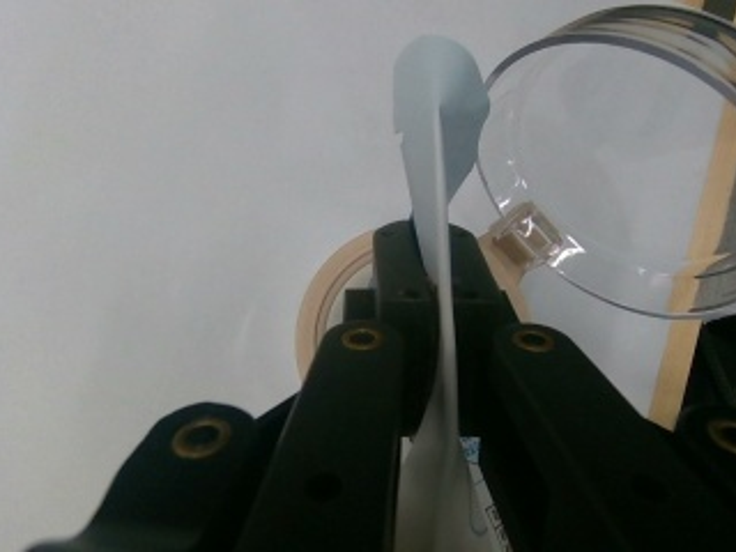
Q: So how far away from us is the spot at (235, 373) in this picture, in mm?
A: 254 mm
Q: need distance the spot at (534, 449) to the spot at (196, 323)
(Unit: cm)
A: 22.2 cm
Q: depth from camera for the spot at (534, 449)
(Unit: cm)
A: 6.2 cm
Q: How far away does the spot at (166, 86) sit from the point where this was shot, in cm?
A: 26.9 cm
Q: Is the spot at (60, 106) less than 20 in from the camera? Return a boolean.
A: true
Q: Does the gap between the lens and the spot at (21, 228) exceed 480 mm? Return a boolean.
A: false
